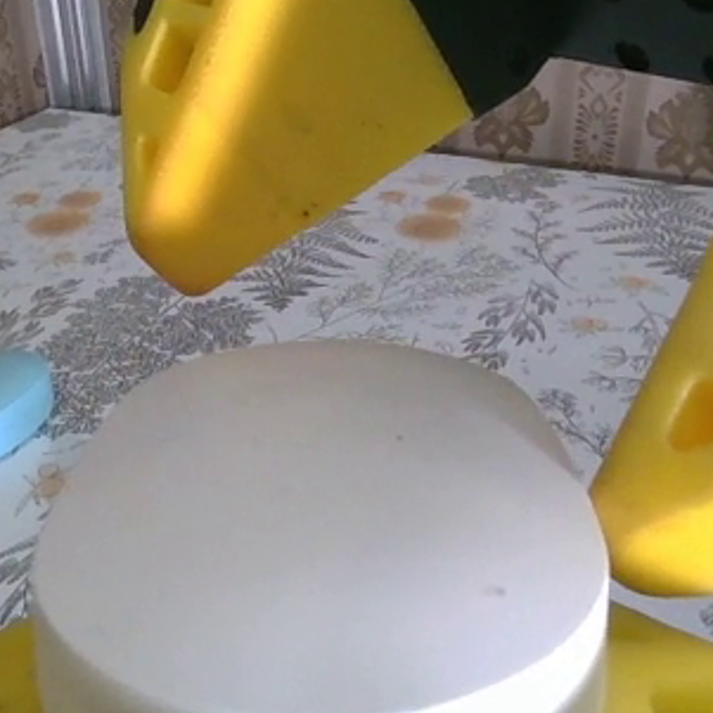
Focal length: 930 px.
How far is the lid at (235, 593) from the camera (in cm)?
5.7
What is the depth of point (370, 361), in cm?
8.2
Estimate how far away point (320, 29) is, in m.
0.131
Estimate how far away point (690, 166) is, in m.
0.688
